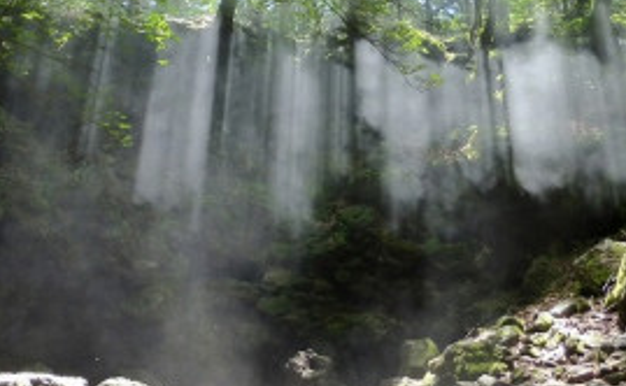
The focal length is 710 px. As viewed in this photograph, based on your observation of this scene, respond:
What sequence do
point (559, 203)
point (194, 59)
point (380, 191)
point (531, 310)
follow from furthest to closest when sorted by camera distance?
point (194, 59)
point (380, 191)
point (559, 203)
point (531, 310)

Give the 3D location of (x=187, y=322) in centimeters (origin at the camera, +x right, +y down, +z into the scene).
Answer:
(-198, 199, 1120)

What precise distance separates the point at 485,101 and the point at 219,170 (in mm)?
5241

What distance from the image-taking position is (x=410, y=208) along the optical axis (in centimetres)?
1288

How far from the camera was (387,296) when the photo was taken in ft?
37.9

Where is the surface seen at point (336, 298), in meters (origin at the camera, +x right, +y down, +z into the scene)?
(0.34, 1.65, 11.60)

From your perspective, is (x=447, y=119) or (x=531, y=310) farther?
(x=447, y=119)

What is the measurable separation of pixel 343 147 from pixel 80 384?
12.8m

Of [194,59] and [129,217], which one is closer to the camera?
[129,217]

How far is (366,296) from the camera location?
11611mm

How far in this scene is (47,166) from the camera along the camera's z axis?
38.0ft

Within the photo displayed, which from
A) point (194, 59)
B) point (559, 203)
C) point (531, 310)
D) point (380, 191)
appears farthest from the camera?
point (194, 59)

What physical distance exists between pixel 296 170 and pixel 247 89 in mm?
2890

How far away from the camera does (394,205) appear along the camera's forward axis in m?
13.1

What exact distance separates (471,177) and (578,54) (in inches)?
103

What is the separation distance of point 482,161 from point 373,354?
403 centimetres

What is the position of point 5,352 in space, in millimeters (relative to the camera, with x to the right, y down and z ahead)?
(-4129, 2125, 9454)

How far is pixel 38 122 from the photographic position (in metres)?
12.6

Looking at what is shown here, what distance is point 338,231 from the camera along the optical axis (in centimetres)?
1260

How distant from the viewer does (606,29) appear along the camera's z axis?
11.0 meters

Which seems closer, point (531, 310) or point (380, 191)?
point (531, 310)

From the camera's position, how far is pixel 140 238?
12.0 m

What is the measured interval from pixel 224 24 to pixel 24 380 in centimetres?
1179
